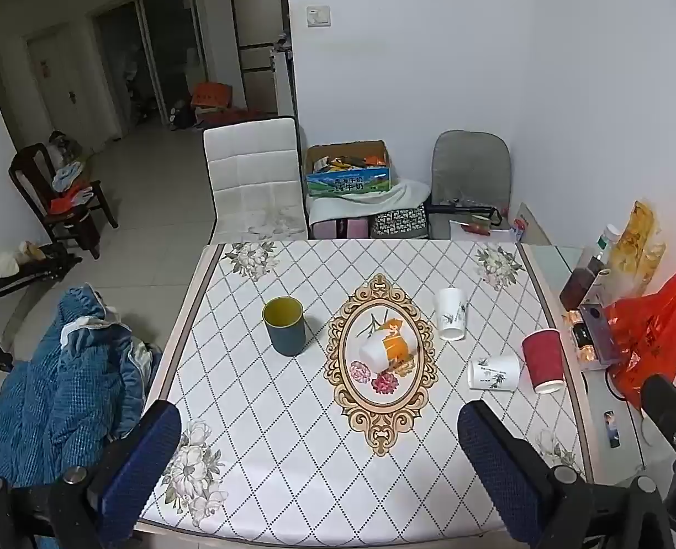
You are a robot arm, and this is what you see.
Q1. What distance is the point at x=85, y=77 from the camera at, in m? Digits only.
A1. 2.938

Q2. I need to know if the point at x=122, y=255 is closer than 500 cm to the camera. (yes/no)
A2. Yes.

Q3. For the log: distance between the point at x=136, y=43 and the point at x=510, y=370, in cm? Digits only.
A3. 523.2

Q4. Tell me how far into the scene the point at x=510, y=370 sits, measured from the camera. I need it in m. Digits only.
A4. 0.524

